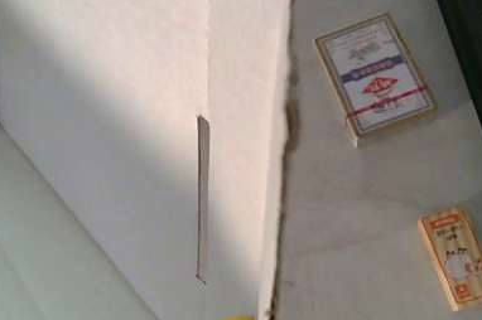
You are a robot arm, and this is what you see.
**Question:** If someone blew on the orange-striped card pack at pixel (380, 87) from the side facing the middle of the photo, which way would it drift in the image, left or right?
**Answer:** right

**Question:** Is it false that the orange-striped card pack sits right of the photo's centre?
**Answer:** no

